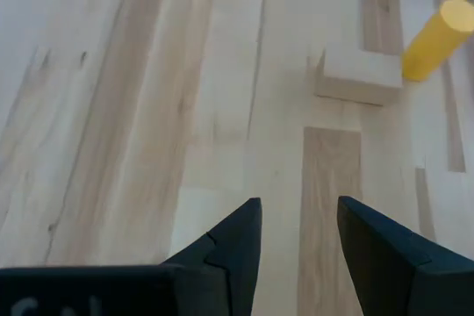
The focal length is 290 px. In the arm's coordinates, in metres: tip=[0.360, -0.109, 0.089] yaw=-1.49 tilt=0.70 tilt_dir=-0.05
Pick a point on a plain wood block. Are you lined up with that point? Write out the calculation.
Plain wood block: pixel (359, 74)
Spot straight below the gripper: (272, 234)
Gap right in the image ≈ 0.061 m
Gap up in the image ≈ 0.114 m
Image right, in the arm's axes = (cos(yaw), sin(yaw)) = (cos(-1.49), sin(-1.49)) = (0.081, -0.997)
Image up, in the arm's axes = (-sin(yaw), cos(yaw)) = (0.997, 0.081)
Move = gap right × image right + gap up × image up = 0.061 × (0.081, -0.997) + 0.114 × (0.997, 0.081) = (0.119, -0.052) m
New position = tip + move = (0.360, -0.109) + (0.119, -0.052) = (0.479, -0.161) m
Length of the move = √(0.119² + (-0.052)²) = 0.130 m
Lined up (within 0.02 m)? 0.130 ≥ 0.02, so no
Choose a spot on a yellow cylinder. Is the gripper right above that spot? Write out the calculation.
Yellow cylinder: pixel (455, 22)
Spot straight below the gripper: (272, 234)
Gap right in the image ≈ 0.119 m
Gap up in the image ≈ 0.137 m
Image right, in the arm's axes = (cos(yaw), sin(yaw)) = (cos(-1.49), sin(-1.49)) = (0.081, -0.997)
Image up, in the arm's axes = (-sin(yaw), cos(yaw)) = (0.997, 0.081)
Move = gap right × image right + gap up × image up = 0.119 × (0.081, -0.997) + 0.137 × (0.997, 0.081) = (0.146, -0.108) m
New position = tip + move = (0.360, -0.109) + (0.146, -0.108) = (0.506, -0.217) m
Length of the move = √(0.146² + (-0.108)²) = 0.182 m
Lined up (within 0.02 m)? 0.182 ≥ 0.02, so no
